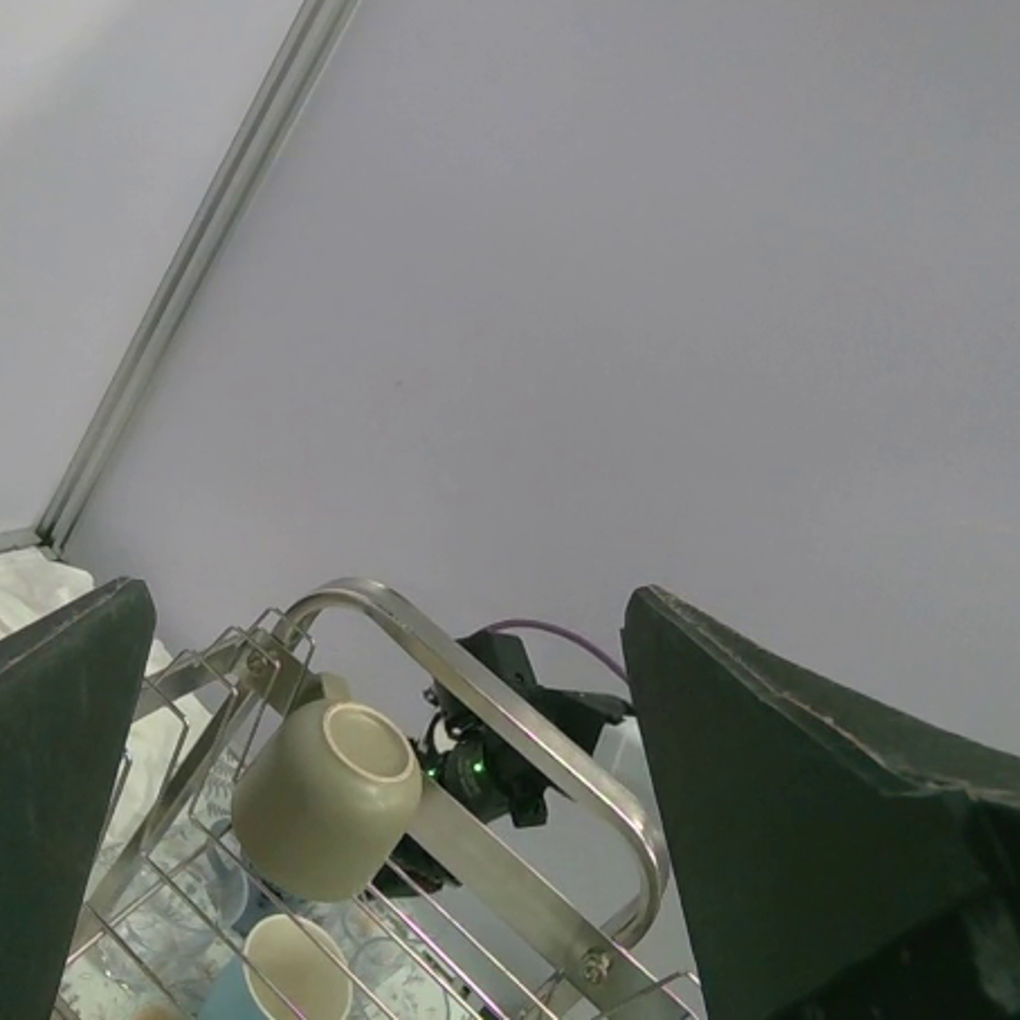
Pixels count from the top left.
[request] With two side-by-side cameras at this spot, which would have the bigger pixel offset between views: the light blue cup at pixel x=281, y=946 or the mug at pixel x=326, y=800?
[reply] the mug
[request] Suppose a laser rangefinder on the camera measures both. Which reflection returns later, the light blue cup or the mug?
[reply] the light blue cup
